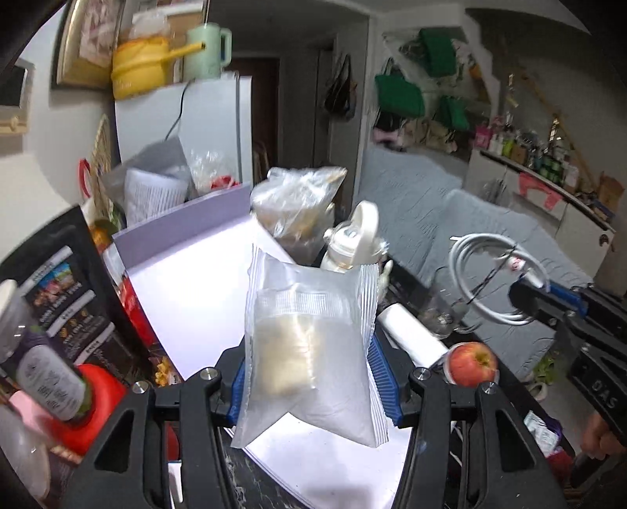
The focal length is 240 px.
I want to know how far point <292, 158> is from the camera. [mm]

3391 millimeters

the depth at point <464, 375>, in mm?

248 millimeters

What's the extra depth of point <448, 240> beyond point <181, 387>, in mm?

453 millimeters

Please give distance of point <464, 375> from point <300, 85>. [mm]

3555 millimeters

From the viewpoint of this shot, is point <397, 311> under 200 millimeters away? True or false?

false

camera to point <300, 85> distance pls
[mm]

2638 millimeters

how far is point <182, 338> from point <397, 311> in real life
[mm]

335 millimeters

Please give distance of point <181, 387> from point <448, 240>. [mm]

599 millimeters

